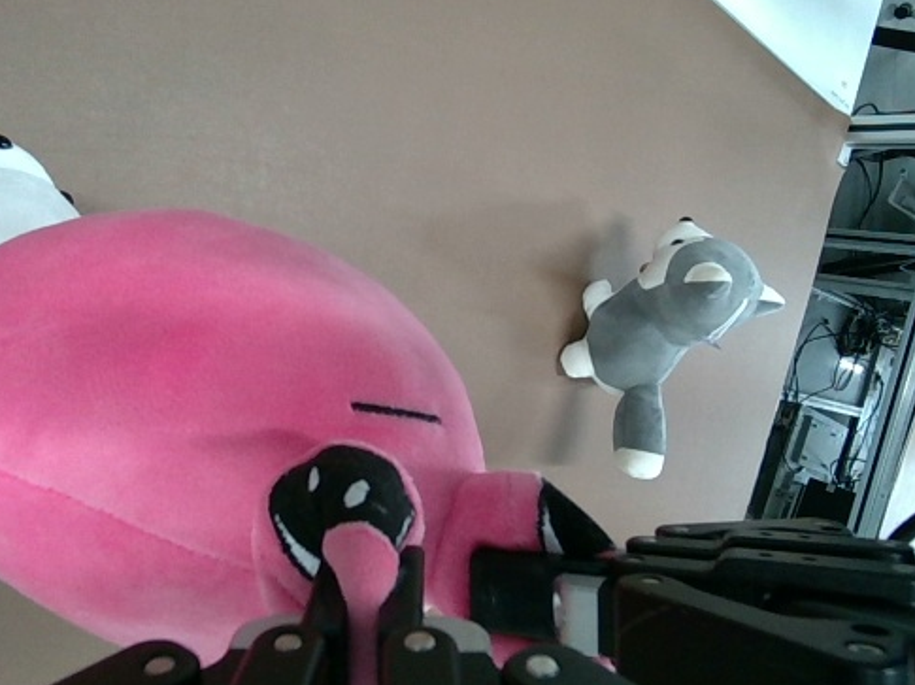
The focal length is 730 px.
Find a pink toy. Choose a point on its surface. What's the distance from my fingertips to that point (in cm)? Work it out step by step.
Where the fingertips would meet: pixel (371, 616), depth ≈ 16.4 cm
Pink toy: pixel (166, 412), depth ≈ 16.8 cm
Forward = object depth - fingertip depth = 16.8 - 16.4 = 0.4 cm
Right of the fingertips ≈ -4.7 cm
Down from the fingertips ≈ -4.6 cm
Straight-line distance = √(forward² + right² + down²) = √(0.4² + (-4.7)² + (-4.6)²) = 6.6 cm
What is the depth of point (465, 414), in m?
0.208
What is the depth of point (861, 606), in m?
0.187
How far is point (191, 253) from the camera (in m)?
0.193
